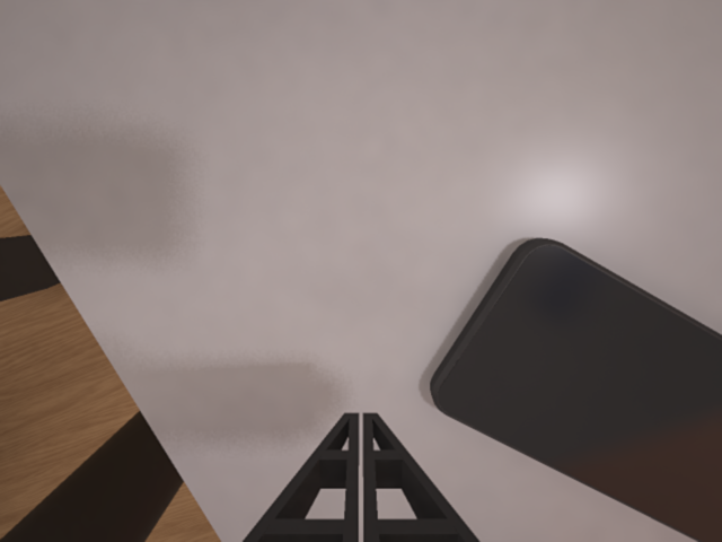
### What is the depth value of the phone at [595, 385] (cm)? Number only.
12.2

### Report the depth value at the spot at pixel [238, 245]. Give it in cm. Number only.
12.1

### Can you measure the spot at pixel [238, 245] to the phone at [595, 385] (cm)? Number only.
14.4

